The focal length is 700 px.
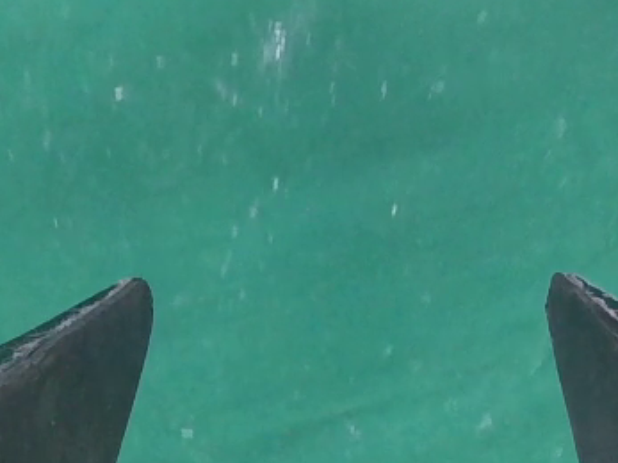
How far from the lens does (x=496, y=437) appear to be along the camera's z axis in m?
0.276

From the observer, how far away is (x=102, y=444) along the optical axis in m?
0.129

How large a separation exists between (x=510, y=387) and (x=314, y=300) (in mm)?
84

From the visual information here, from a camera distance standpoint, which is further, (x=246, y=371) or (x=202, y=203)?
(x=246, y=371)

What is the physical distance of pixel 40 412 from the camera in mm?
107

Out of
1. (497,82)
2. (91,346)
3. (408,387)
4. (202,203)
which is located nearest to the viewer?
(91,346)

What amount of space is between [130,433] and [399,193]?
0.139 metres

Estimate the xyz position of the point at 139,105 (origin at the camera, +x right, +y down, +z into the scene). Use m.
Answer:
(-0.055, -0.042, 0.234)

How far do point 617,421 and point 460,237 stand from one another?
0.144m

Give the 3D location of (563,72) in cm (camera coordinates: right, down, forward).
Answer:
(8.6, -5.4, 22.3)

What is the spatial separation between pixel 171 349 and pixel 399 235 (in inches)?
3.72

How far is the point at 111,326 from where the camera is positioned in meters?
0.132

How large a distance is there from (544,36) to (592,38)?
0.016m

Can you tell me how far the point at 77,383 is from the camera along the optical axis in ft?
0.390

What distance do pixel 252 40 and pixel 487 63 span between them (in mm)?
78

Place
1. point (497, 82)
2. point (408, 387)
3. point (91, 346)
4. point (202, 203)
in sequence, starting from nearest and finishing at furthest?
point (91, 346) < point (497, 82) < point (202, 203) < point (408, 387)

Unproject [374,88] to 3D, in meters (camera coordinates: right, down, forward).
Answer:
(0.022, -0.048, 0.228)

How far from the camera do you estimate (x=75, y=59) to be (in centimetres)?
23.0

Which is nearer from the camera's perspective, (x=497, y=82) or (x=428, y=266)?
(x=497, y=82)

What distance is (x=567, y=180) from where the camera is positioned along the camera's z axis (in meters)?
0.237

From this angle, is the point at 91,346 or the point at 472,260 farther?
the point at 472,260

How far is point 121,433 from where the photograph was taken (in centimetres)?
13.9

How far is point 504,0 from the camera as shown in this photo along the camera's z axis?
21.5 cm
